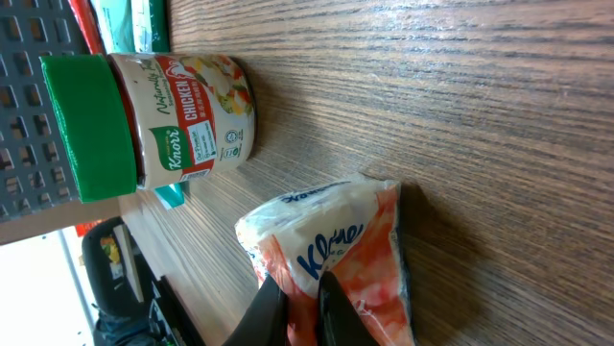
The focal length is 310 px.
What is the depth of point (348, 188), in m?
0.103
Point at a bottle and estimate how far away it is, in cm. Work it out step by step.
Pixel: (154, 111)
Edge pixels: (60, 130), (250, 90)
Size in pixels = √((250 − 60)² + (130 − 90)²) = 194 px
Real size ≈ 8.1 cm
Distance = focal length × real size ÷ size in pixels = 310 × 8.1 ÷ 194 = 12.9 cm
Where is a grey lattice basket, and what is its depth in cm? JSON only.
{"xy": [39, 29], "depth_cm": 35.7}
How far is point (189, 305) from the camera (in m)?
0.414
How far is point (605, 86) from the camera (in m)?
0.062
